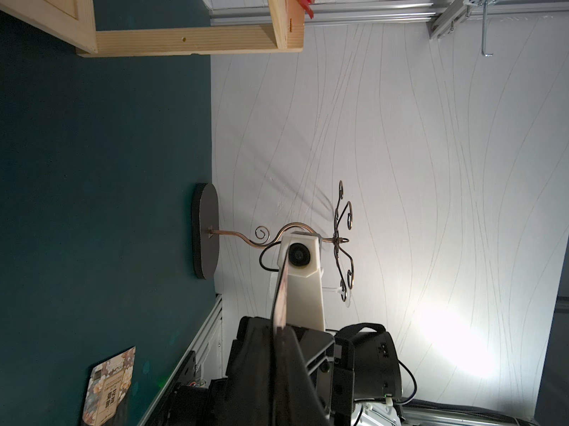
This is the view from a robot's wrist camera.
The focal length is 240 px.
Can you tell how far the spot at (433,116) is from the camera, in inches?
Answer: Approximately 25 in
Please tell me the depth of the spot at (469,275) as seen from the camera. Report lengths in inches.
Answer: Approximately 27 in
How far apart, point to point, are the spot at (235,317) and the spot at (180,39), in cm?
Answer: Approximately 71 cm
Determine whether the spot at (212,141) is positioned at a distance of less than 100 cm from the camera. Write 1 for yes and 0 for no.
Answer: 1
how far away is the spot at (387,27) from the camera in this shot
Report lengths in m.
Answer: Approximately 0.61 m
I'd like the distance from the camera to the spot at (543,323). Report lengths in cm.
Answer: Approximately 71 cm
